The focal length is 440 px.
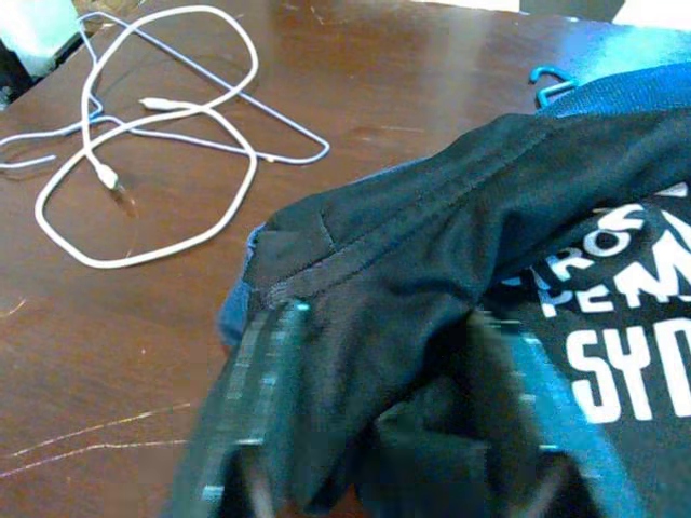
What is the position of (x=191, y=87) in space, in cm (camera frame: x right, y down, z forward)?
(-11.7, -12.6, 32.8)

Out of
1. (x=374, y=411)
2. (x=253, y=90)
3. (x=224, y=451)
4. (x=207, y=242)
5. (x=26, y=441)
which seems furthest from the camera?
(x=253, y=90)

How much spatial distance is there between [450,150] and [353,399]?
0.08 m

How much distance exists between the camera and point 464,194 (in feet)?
0.37

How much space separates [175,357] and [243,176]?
4.82 inches

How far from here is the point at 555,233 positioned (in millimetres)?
117

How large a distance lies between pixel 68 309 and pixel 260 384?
173 millimetres

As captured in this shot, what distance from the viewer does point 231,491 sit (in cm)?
6.1

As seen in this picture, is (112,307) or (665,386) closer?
(665,386)

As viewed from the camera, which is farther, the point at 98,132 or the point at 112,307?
the point at 98,132

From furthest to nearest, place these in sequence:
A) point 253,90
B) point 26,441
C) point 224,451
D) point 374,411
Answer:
point 253,90 → point 26,441 → point 374,411 → point 224,451

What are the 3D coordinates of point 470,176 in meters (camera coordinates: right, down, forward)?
(0.032, -0.022, 0.118)

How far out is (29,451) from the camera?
16.3 cm

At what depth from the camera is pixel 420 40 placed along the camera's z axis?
1.241 feet

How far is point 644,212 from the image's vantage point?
0.12 m

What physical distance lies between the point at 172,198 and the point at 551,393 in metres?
0.23

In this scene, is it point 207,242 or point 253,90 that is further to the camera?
point 253,90

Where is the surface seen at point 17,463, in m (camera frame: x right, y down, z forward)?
(-0.121, 0.075, 0.160)

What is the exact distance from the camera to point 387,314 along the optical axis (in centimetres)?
10.2

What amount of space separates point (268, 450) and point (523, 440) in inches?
1.57

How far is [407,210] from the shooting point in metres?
0.11

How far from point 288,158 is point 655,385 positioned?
224mm

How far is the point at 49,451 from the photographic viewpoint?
6.40 inches
